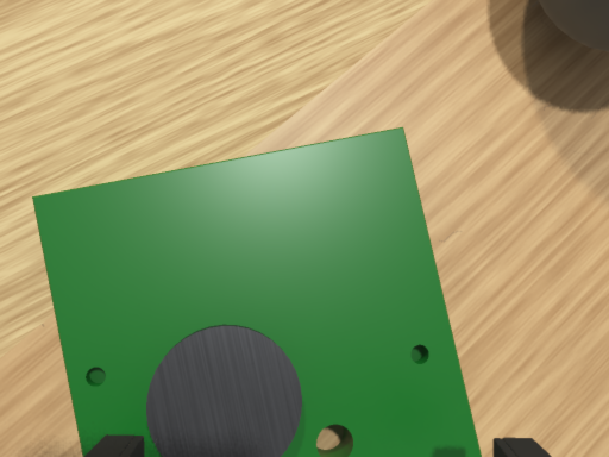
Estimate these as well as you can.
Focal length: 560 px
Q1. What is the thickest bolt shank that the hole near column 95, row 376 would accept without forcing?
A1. 0.006 meters

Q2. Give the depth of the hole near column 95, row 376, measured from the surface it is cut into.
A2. 0.005 meters

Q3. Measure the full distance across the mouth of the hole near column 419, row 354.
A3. 0.006 meters

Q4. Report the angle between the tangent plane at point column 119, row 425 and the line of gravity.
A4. 90 deg

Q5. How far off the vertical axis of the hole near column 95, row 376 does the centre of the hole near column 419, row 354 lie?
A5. 0.102 meters

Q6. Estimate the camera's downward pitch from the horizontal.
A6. 80 deg

